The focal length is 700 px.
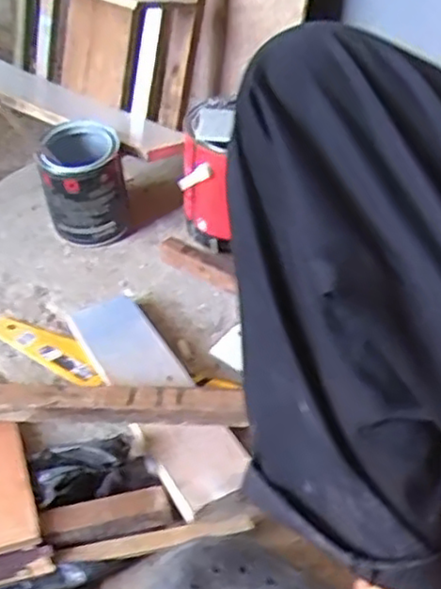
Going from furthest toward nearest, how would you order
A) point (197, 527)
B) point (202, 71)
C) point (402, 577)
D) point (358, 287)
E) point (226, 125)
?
point (202, 71) > point (226, 125) > point (197, 527) > point (402, 577) > point (358, 287)

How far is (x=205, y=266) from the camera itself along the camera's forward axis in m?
0.880

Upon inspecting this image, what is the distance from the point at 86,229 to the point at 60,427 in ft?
1.026

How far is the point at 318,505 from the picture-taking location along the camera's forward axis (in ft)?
1.653

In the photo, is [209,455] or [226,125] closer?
[209,455]

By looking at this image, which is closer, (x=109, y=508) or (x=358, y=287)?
(x=358, y=287)

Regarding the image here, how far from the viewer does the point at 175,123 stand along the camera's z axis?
1.041m

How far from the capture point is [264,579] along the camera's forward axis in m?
0.558

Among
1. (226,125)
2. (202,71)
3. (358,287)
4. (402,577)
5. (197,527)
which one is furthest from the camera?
(202,71)

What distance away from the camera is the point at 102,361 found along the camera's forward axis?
77.7 centimetres

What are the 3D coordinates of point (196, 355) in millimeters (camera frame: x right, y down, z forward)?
(-29, 73, 825)

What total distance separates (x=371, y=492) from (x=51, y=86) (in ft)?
2.905

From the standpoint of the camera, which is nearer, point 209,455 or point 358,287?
point 358,287

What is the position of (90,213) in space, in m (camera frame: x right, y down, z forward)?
(-0.170, -0.105, 0.921)

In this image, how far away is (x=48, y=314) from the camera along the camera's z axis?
85.4 cm

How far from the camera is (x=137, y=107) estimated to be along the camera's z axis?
1095mm

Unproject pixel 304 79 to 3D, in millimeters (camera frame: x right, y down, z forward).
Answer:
(49, -124, 415)

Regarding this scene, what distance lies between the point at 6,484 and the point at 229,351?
29.5cm

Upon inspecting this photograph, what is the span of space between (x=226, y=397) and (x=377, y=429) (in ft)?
0.879

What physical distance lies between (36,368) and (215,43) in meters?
0.571

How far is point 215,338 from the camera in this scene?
0.843 metres

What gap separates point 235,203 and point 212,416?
0.941 feet

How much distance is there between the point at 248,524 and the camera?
0.638 metres
